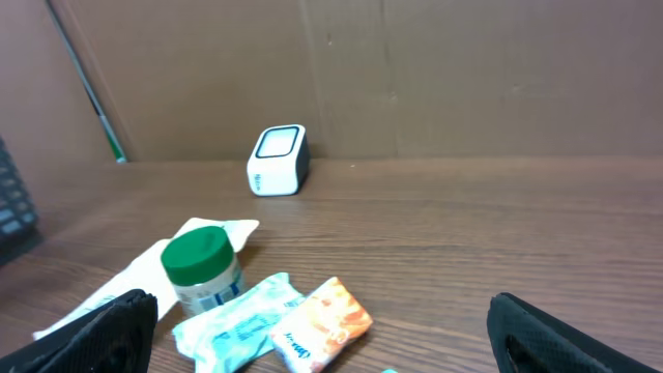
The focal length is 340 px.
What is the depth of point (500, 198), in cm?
45.3
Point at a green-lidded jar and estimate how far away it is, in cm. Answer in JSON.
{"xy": [200, 266], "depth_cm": 30.5}
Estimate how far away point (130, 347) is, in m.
0.08
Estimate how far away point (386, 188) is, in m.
0.54
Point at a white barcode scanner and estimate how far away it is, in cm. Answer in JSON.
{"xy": [278, 159], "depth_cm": 56.8}
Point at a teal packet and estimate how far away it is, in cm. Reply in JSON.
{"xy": [243, 319], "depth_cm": 29.9}
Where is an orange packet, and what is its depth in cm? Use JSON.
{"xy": [319, 323], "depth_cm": 27.5}
